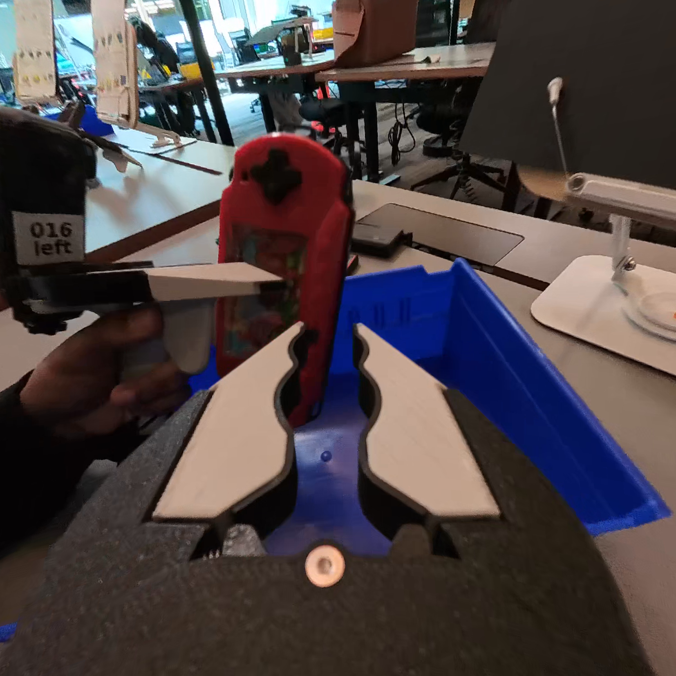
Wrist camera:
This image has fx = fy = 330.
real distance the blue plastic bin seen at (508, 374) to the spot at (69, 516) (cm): 36
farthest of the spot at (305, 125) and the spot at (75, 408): spot at (305, 125)
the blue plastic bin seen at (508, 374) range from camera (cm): 23
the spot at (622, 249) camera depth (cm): 35
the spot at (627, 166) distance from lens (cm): 26
